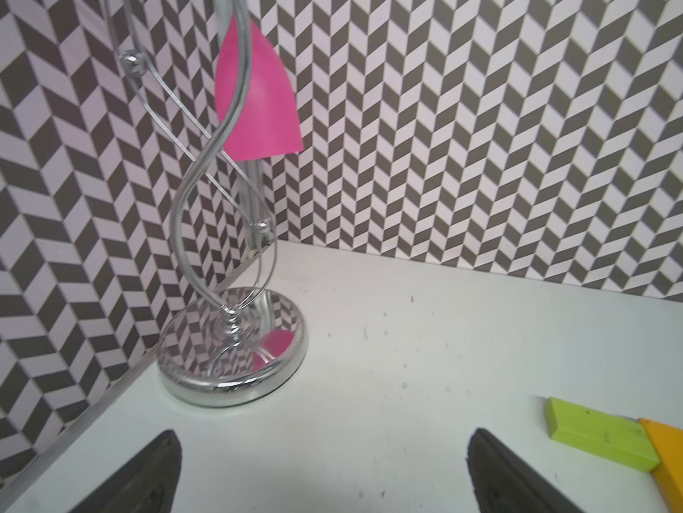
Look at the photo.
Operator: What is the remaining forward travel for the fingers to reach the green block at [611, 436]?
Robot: approx. 7.3 cm
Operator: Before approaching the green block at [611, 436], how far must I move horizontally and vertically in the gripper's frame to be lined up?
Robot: 21.8 cm right; 10.7 cm down
